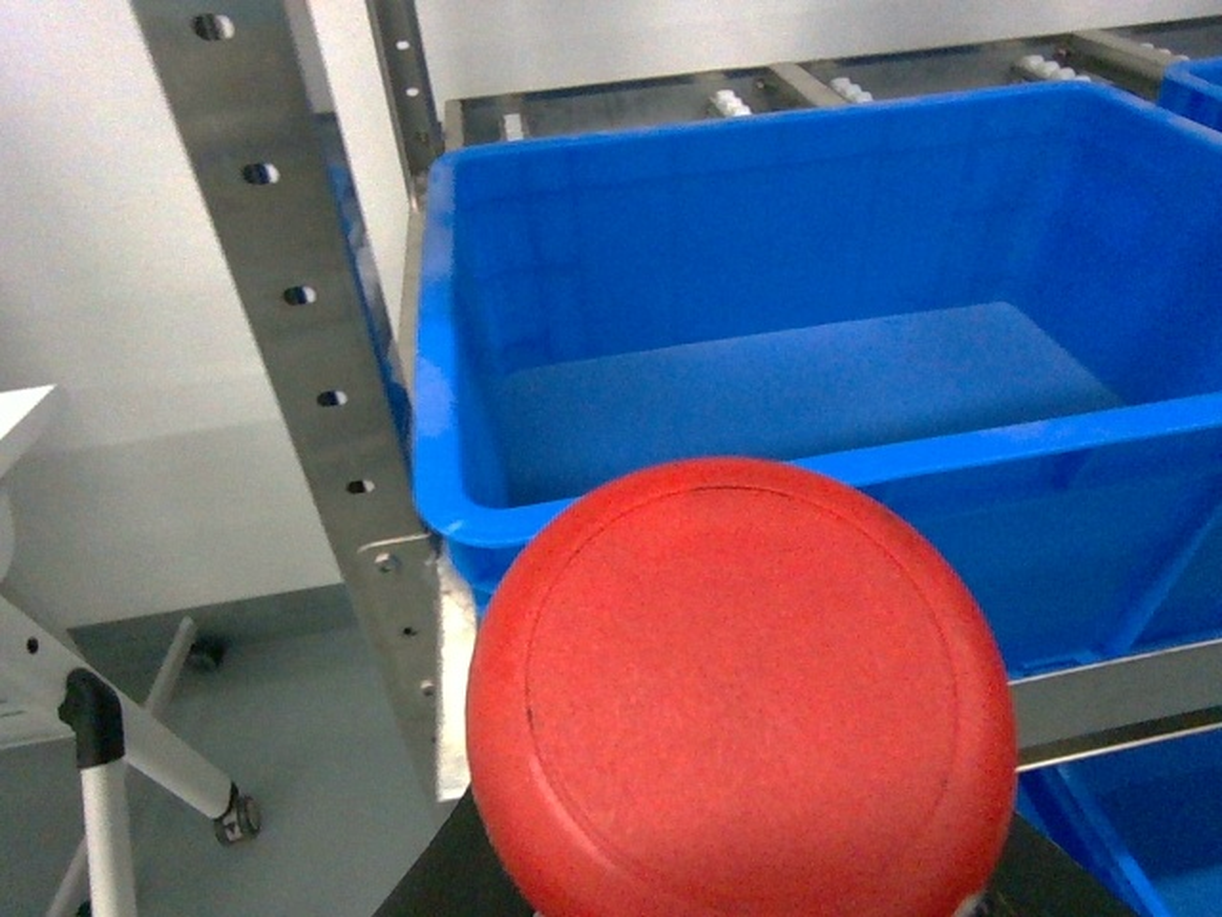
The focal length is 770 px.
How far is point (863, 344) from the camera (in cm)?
55.3
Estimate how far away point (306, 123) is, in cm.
28.3
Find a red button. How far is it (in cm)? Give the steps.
Pixel: (741, 700)
Edges: (468, 687), (1009, 687)
Apparent size = 1009 - 468 = 541 px
Physical size ≈ 4.6 cm
Distance from the camera = focal length × physical size / apparent size = 770 × 4.6 / 541 = 6.5 cm
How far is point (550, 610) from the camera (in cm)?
6.6
